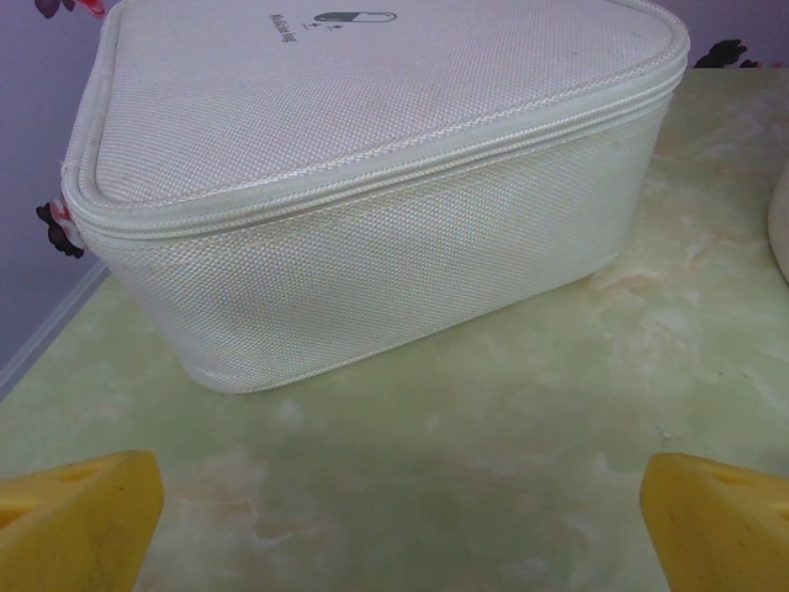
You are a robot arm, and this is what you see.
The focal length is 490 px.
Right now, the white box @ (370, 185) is 0.08 meters from the gripper tips.
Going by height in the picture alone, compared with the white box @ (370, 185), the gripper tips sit lower.
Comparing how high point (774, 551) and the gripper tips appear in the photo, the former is lower.
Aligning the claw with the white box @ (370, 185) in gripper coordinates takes 0.01 meters left and 0.03 meters up.
